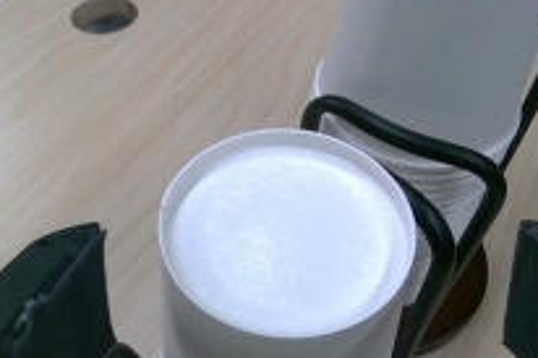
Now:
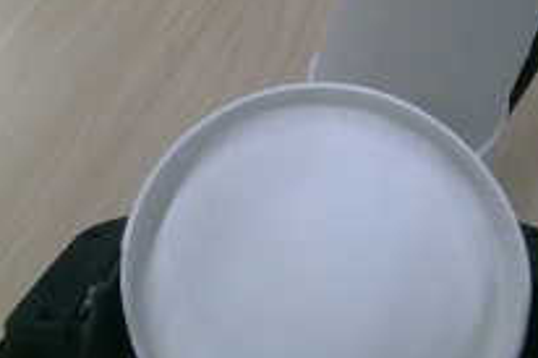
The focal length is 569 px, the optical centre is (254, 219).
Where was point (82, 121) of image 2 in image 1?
[73, 156]
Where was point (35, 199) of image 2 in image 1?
[9, 225]
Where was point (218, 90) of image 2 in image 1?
[216, 139]
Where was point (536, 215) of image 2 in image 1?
out of view
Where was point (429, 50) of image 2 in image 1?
out of view
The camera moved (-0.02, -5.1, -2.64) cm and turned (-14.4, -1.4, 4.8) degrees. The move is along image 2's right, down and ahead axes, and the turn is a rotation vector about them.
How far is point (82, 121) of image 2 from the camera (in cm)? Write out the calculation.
In image 1: (73, 156)
Lens distortion: small
With the camera's turn undone = (73, 156) rotated by (14.4, 1.4, -4.8) degrees = (67, 21)
Shift in y = 21 − 121 = -100 px
Pixels from centre = 21 − 219 = -198 px
Depth = (focal length × move down − pixels from centre × move ahead) ÷ shift = (569 × (-5.1) − (-198) × (-2.64)) ÷ (-100) = (-2901.9 − 522.72) ÷ (-100) = -3424.62 ÷ (-100) = 34.2 cm
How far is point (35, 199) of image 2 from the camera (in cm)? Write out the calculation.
In image 1: (9, 225)
Lens distortion: small
With the camera's turn undone = (9, 225) rotated by (14.4, 1.4, -4.8) degrees = (15, 101)
Shift in y = 101 − 199 = -98 px
Pixels from centre = 101 − 219 = -118 px
Depth = (focal length × move down − pixels from centre × move ahead) ÷ shift = (569 × (-5.1) − (-118) × (-2.64)) ÷ (-98) = (-2901.9 − 311.52) ÷ (-98) = -3213.42 ÷ (-98) = 32.8 cm
